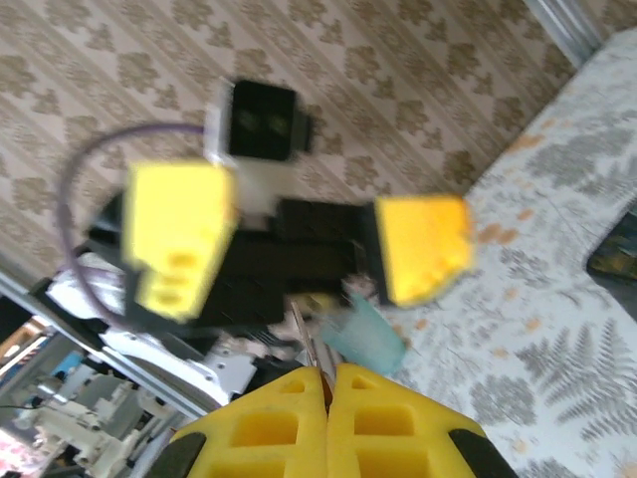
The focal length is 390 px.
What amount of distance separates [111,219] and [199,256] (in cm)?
14.5

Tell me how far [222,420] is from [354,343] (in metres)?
0.448

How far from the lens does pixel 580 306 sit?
0.358 metres

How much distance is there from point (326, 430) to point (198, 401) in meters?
0.808

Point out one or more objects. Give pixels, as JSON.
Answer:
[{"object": "key", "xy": [303, 341]}]

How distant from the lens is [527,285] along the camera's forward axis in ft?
1.407

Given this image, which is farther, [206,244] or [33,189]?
[33,189]

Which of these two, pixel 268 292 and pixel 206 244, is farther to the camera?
pixel 268 292

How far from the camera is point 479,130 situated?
2.480ft

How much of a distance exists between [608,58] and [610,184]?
0.338 meters

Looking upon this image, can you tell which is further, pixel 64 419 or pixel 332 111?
pixel 64 419

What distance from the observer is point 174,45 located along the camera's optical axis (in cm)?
66.0

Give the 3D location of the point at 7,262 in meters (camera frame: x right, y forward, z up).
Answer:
(-0.567, 0.693, -0.043)

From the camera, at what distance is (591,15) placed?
0.691 metres

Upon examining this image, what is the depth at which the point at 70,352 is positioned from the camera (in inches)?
34.58

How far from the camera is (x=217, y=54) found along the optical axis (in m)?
0.672

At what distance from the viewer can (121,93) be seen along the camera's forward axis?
66.5 cm

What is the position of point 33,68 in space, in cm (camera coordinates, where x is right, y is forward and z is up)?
(-48.1, 64.1, 28.4)
